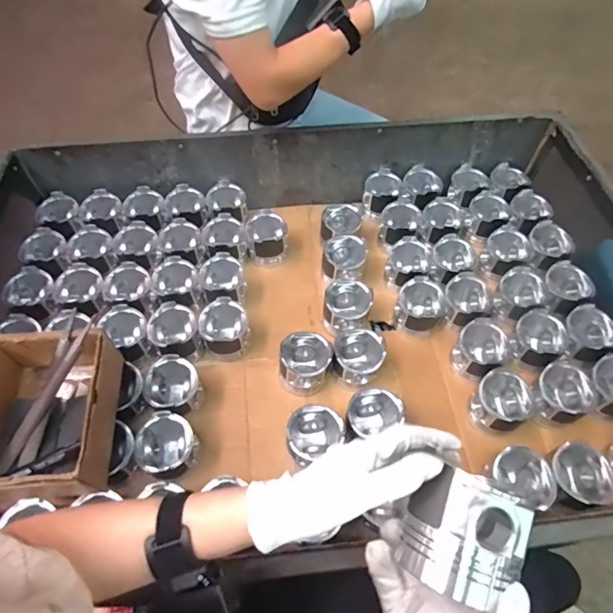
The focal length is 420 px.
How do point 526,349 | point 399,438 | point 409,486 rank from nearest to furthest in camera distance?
point 409,486 → point 399,438 → point 526,349

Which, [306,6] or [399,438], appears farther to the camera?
[306,6]

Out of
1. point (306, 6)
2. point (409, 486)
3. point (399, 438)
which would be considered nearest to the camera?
point (409, 486)

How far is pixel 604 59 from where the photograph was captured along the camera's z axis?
6.017 feet

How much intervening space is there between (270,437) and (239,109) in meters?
0.620

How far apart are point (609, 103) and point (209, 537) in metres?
2.275

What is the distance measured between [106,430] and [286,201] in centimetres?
61.4

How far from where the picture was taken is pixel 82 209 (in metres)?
0.869

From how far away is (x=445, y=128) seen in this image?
844 mm

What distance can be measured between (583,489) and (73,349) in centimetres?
73.9

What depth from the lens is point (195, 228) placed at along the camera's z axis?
33.08 inches

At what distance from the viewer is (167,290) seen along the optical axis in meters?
0.782

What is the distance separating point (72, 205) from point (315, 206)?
506 mm

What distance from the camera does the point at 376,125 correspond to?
0.818 meters

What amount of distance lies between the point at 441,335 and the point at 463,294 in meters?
0.087

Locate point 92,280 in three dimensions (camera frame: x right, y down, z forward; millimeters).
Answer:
(-393, -49, 779)

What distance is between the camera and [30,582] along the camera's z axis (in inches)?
10.47

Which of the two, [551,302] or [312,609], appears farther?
[551,302]

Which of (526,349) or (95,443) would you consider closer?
(95,443)

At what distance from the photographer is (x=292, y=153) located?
0.861 meters

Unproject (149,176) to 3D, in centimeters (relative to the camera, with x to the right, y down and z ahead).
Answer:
(-32.7, -27.0, 88.2)

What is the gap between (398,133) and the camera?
84.4 centimetres

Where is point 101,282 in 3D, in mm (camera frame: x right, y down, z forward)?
(-368, -44, 760)
